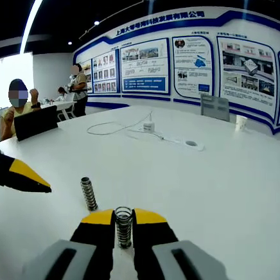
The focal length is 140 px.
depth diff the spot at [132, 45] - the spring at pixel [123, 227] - 7.2 feet
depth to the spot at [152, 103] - 8.3 feet
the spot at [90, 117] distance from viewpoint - 2.5 feet
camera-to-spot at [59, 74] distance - 12.0 feet
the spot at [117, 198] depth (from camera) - 0.7 feet
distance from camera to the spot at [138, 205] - 0.6 feet
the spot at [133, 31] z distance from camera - 7.0 feet
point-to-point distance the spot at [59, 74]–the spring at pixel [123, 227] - 16.6 feet
